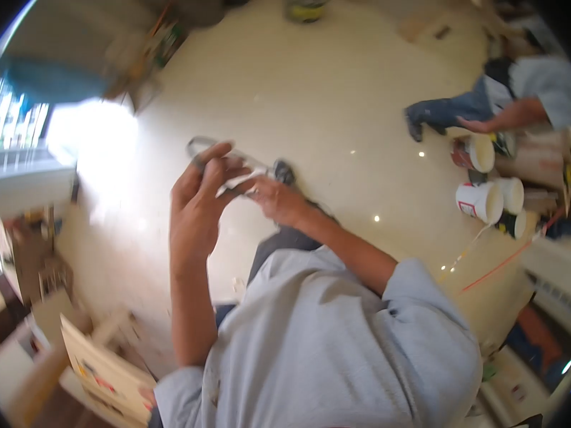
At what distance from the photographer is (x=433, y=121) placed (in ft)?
3.600

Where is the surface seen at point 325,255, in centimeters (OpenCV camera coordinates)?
(10.2, 10.6, 54.6)

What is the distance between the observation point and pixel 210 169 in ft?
0.834

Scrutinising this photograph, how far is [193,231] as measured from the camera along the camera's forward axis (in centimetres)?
24.1

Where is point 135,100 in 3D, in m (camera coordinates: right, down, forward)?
(-1.018, -0.804, 1.088)

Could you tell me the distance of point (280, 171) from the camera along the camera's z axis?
1.281 meters

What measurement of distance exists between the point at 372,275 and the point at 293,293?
17.1 centimetres

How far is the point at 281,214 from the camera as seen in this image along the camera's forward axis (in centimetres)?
43.3

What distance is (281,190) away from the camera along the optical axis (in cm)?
43.4

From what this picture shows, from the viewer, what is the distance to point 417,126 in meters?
1.259

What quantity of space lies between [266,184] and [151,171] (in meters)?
1.242

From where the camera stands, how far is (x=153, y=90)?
1.092 metres

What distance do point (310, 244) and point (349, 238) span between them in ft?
0.683

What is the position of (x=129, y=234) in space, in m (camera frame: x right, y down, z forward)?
(-1.198, 0.144, 1.359)

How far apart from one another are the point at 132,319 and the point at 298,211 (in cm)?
206.9

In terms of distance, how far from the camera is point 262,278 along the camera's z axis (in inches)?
21.72

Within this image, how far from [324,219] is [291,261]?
17.0 cm
